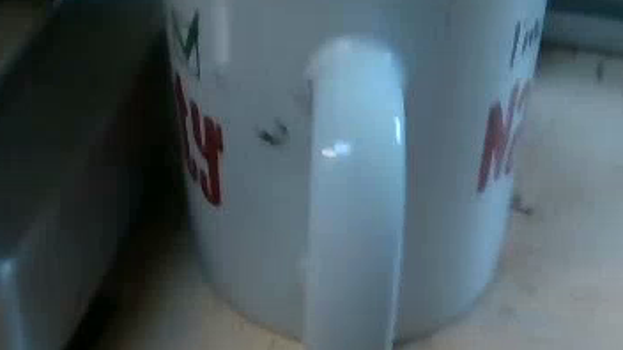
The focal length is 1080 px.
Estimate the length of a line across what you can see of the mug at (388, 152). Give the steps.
Physical size ≈ 7.4 cm
Endpoints: (183, 152), (514, 152)
Size in pixels = 514 − 183 = 331 px
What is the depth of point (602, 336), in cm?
26.3
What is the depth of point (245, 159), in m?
0.23
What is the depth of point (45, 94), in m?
0.24
